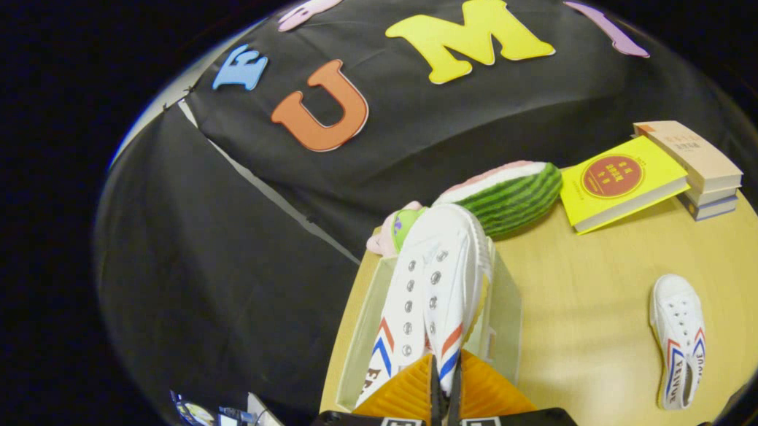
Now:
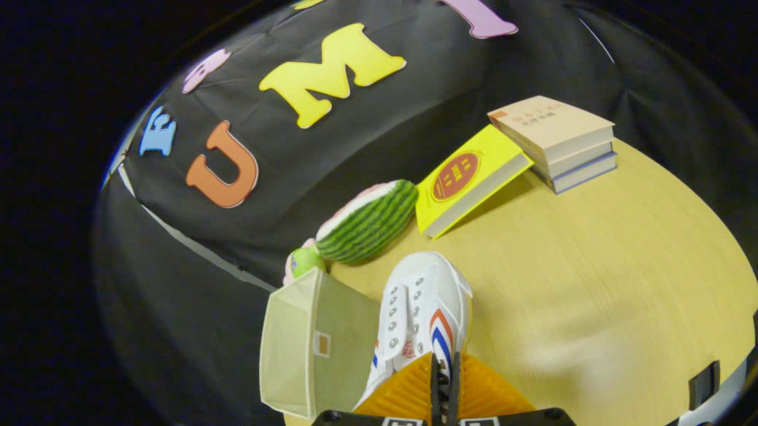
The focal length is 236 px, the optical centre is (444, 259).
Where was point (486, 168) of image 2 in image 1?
[654, 179]
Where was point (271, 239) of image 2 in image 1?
[359, 194]
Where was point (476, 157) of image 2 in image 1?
[636, 164]
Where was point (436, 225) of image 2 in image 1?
[590, 220]
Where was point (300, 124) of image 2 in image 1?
[432, 78]
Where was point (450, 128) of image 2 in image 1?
[587, 125]
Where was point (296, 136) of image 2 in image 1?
[423, 90]
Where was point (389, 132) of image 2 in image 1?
[531, 112]
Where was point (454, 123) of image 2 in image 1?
[591, 122]
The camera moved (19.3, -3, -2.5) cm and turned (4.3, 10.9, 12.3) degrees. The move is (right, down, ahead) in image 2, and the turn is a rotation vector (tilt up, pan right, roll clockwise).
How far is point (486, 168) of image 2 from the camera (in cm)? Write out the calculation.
Match in image 1: (654, 179)
Lens distortion: too large to triangulate
Depth ~ 36.9 cm
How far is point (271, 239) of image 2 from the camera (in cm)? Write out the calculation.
Match in image 1: (359, 194)
Lens distortion: too large to triangulate
Depth ~ 75.0 cm
